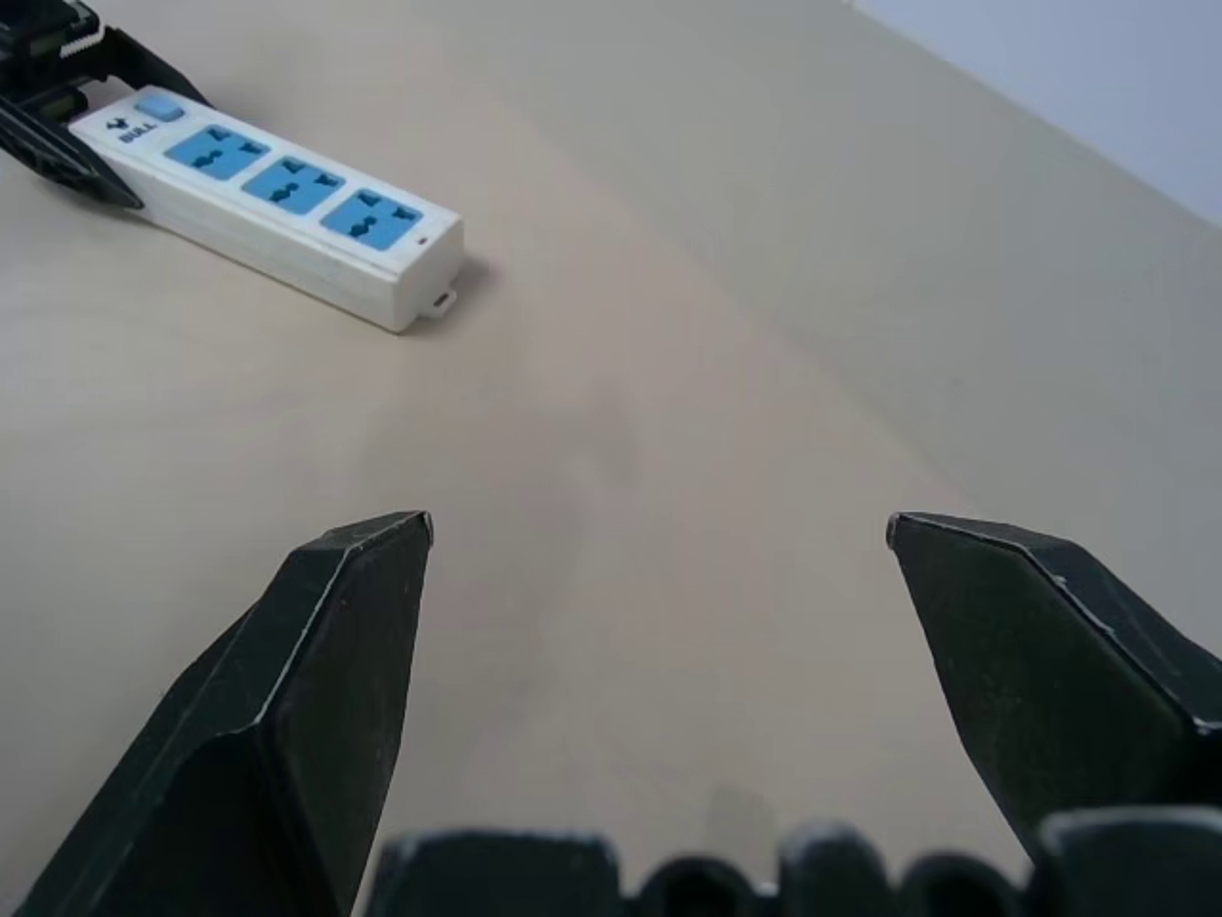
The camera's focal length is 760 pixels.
From the camera's view, which side of the blue switch should you push, right or left, to slide it away from the power strip?
right
Splitting the picture with one vertical line so the blue switch and the power strip land on different sides, which side gets the power strip: left or right?
right
